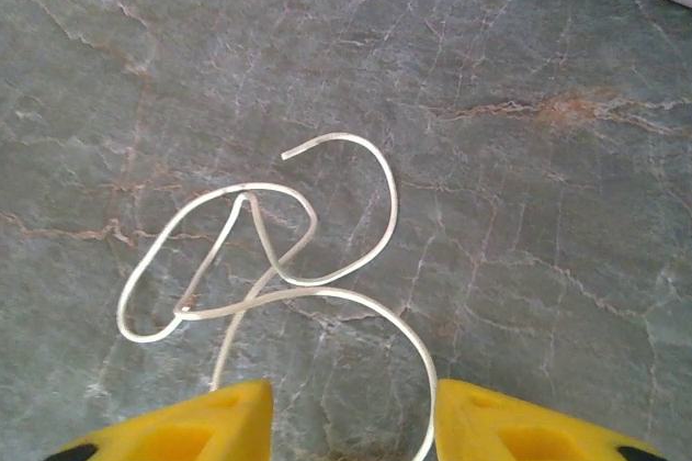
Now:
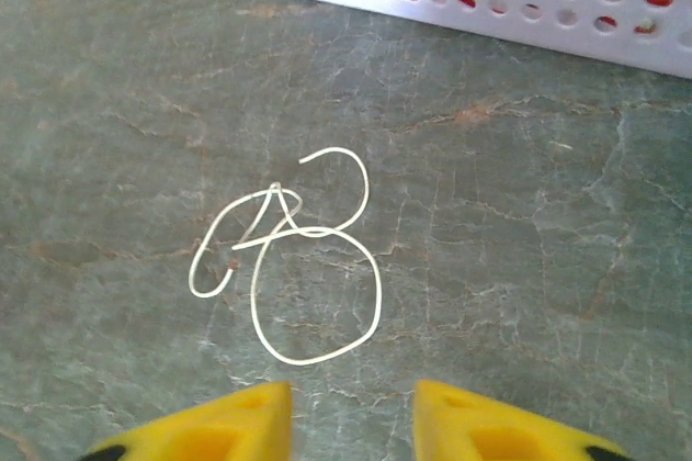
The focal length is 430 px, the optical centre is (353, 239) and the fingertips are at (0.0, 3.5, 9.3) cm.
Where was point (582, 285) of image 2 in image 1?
out of view
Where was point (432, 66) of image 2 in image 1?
[517, 16]
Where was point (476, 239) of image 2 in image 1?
[541, 330]
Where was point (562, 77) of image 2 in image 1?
out of view
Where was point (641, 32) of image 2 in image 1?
out of view
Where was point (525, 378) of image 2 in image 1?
out of view
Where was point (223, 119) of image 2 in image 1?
[182, 39]
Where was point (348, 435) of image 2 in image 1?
out of view
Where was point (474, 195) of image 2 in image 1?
[550, 253]
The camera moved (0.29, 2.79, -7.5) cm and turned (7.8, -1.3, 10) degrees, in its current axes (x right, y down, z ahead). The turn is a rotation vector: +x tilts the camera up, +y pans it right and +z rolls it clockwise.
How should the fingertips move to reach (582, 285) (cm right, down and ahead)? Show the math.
Match in image 1: out of view, so can't triangulate
Depth by eye ≈ 15.7 cm
Right of the camera = (x - centre x) * depth / focal length = (582 - 353) * 15.7 / 430 = 8.4 cm
Down from the camera = (y - centre y) * depth / focal length = (285 - 239) * 15.7 / 430 = 1.7 cm
From the fingertips = (right, down, depth) - fingertips = (8.4, 1.7, 15.7) - (0.0, 3.5, 9.3) = (8.4, -1.8, 6.4) cm
Is that point where the fingertips would close? no
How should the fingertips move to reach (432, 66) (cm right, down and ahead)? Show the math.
Match in image 1: (517, 16)
Lens distortion: small
Corrected for the turn = (517, 16) rotated by (-7.8, 1.3, -10) degrees = (483, 60)
Parallax in x = 483 - 432 = 51 px
Pixels from centre = 483 - 353 = 130 px
Depth = (focal length * move right - pixels from centre * move ahead) / parallax = (430 * 0.29 - 130 * (-7.5)) / 51 = (124.7 - (-975)) / 51 = 1099.7 / 51 = 21.6 cm
Right of the camera = (x - centre x) * depth / focal length = (432 - 353) * 21.6 / 430 = 4.0 cm
Down from the camera = (y - centre y) * depth / focal length = (66 - 239) * 21.6 / 430 = -8.7 cm
From the fingertips = (right, down, depth) - fingertips = (4.0, -8.7, 21.6) - (0.0, 3.5, 9.3) = (4.0, -12.2, 12.3) cm
Is that point where the fingertips would close? no
